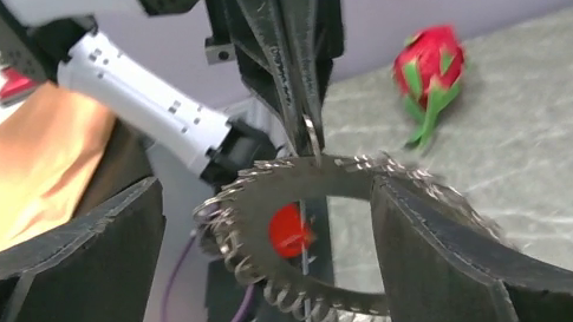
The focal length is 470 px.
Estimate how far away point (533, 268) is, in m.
0.08
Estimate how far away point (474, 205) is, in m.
0.53
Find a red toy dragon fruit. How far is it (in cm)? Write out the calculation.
Location: (429, 69)
Edges: (401, 92), (460, 80)
Apparent span = √((460 − 401)² + (92 − 80)²) = 60 px
Actual span ≈ 7.8 cm
Depth = focal length × actual span ÷ apparent span = 470 × 7.8 ÷ 60 = 61.1 cm
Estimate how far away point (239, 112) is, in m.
0.85
